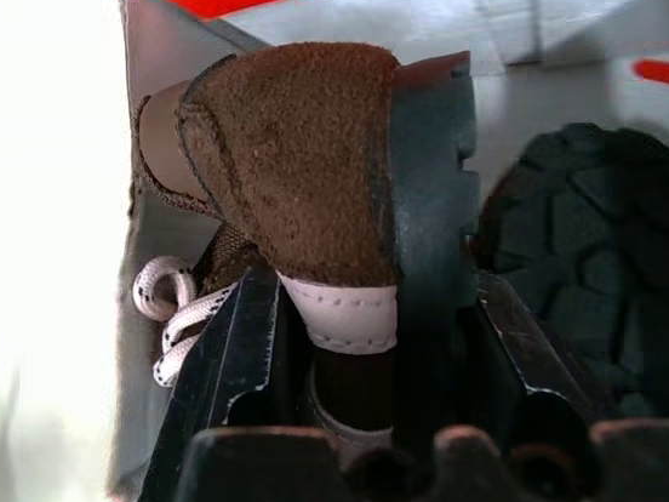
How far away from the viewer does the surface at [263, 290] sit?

About 0.07m

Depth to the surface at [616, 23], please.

About 0.12m

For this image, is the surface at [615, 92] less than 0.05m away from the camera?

No

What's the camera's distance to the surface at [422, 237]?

About 0.06m

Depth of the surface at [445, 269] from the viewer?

About 0.06m

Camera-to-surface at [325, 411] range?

About 0.07m

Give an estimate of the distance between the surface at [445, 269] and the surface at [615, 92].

About 0.09m

